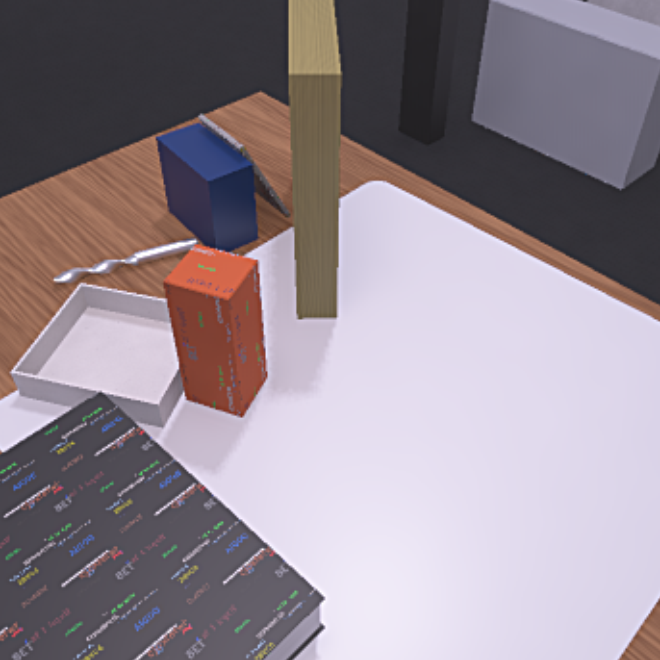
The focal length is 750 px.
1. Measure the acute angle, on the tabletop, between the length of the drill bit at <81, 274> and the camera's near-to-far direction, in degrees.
Approximately 65°.
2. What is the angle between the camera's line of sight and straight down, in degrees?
Approximately 46°.
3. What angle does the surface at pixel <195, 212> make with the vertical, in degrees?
Approximately 0°.
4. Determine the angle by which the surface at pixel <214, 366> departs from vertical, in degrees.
Approximately 0°.
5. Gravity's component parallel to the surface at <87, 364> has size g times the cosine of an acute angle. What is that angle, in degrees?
Approximately 90°.
